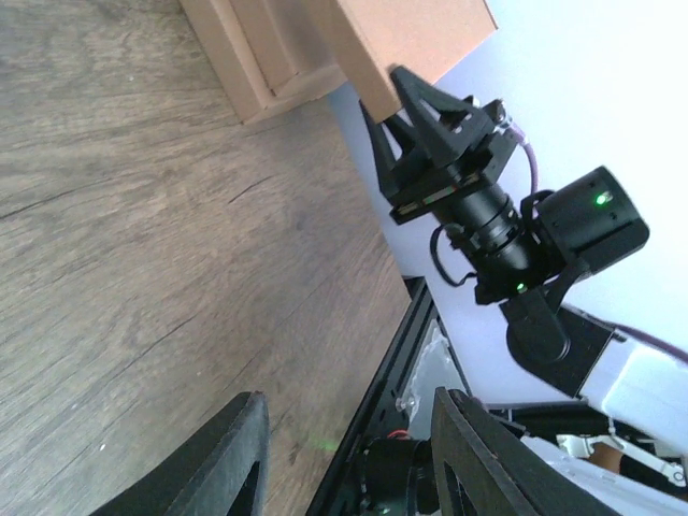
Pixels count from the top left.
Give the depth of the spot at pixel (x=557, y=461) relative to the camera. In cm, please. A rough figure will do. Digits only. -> 33
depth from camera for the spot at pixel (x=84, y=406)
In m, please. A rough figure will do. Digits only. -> 0.23
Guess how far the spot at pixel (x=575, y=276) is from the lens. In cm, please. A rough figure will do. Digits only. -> 32
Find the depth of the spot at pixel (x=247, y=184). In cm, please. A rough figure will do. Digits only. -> 37
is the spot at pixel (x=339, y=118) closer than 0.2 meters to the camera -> Nope.
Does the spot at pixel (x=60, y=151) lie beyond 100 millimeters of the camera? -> Yep.
